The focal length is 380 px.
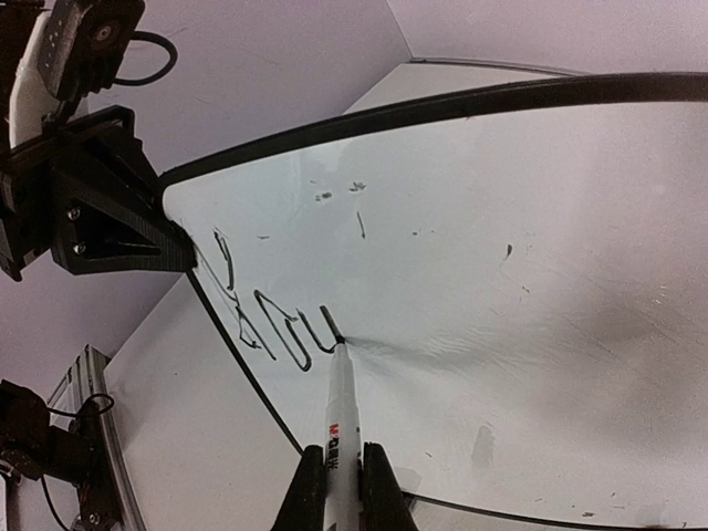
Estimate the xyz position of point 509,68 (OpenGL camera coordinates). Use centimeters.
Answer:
(24.1, 29.3, -47.6)

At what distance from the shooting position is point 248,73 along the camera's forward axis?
1.599 feet

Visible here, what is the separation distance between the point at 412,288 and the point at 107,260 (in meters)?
0.15

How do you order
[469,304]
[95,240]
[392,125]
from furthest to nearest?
[95,240] → [469,304] → [392,125]

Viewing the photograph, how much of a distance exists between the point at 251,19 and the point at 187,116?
0.17 metres

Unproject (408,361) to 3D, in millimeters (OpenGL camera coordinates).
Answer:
(23, -35, -136)

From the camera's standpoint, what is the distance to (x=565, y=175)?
0.07 m

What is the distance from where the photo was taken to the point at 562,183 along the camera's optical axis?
0.08 metres

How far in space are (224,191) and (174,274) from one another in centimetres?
47.1

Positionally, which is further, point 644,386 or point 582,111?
point 644,386

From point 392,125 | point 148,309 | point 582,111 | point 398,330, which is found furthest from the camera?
point 148,309

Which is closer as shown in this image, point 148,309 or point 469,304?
point 469,304

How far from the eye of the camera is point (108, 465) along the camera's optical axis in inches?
13.78

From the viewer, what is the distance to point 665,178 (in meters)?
0.06

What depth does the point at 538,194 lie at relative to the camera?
8.1cm

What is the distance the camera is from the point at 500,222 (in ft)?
0.29

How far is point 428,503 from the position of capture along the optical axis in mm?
214

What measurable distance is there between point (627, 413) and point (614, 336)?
3.8cm

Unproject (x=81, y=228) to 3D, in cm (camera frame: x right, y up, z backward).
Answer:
(-13.0, 1.9, -15.6)

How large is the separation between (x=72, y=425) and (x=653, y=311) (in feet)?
2.03

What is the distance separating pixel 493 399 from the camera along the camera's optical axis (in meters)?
0.13

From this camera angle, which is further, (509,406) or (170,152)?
(170,152)
